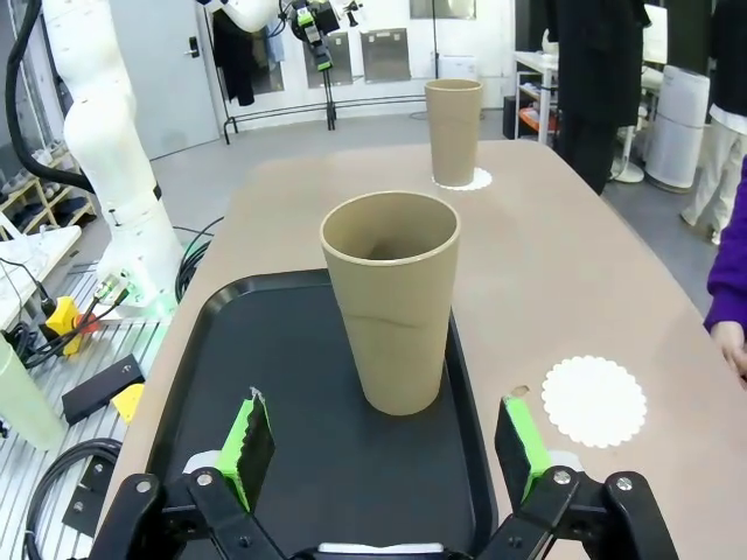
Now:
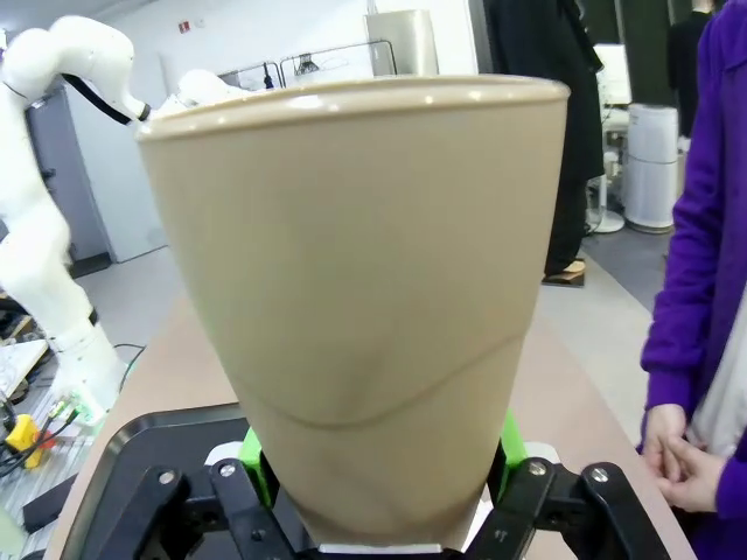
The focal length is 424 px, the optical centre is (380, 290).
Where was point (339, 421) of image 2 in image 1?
moved
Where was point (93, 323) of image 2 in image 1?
[157, 197]
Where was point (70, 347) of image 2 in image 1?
[130, 220]
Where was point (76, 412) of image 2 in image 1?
[126, 292]
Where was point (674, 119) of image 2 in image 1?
[707, 88]
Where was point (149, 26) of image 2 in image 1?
out of view
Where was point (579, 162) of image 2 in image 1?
[616, 109]
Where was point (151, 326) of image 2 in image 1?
hidden
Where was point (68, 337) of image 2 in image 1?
[129, 210]
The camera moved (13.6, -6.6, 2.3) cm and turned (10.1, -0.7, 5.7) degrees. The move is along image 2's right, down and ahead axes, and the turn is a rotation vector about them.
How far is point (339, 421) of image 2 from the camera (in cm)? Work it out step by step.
In image 1: it moved, so can't triangulate
Estimated depth ≈ 7.7 cm
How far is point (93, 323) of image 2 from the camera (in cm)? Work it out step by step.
In image 1: (157, 197)
Lens distortion: too large to triangulate
Estimated depth ≈ 64.6 cm
